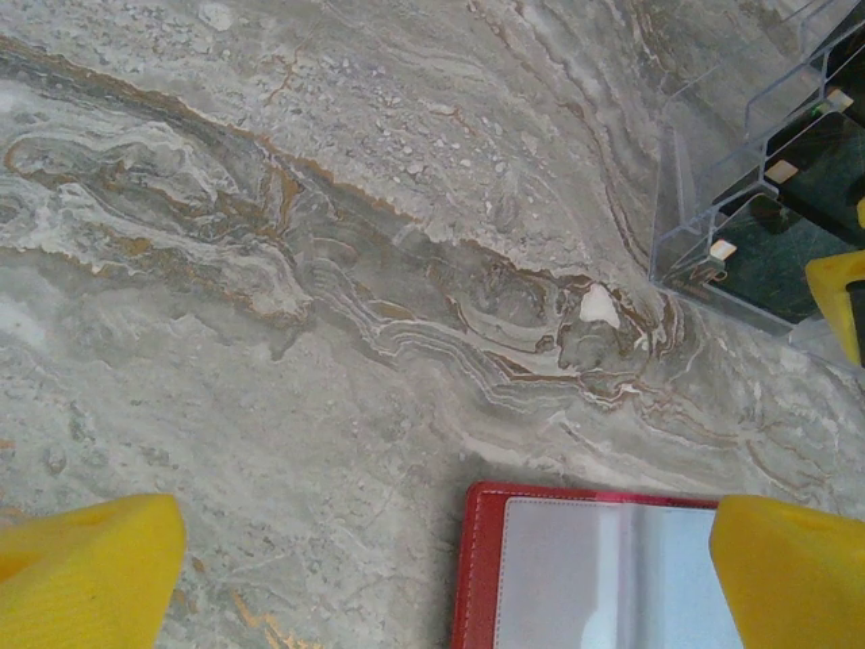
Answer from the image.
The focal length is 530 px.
Estimate the sideways and vertical offset of the dark VIP card at (764,246) from the gripper's line of sight. (in centimeters) Roughly is fine. Tell me briefly. Correction is 14 cm right and 1 cm up.
what is distance of the dark VIP card at (764,246) to the camera
(in centimeters) Roughly is fine. Tell me briefly. It's roughly 22 cm from the lens.
